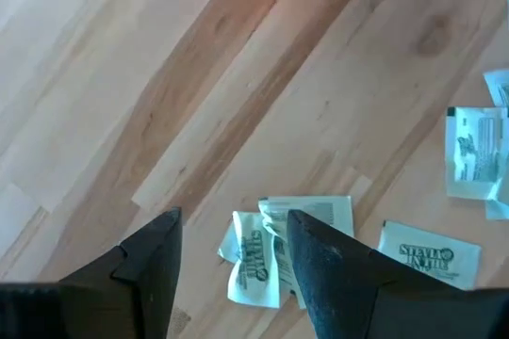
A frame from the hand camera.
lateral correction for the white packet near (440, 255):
right
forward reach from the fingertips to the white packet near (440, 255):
0.074 metres
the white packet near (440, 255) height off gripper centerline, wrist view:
down: 0.065 metres
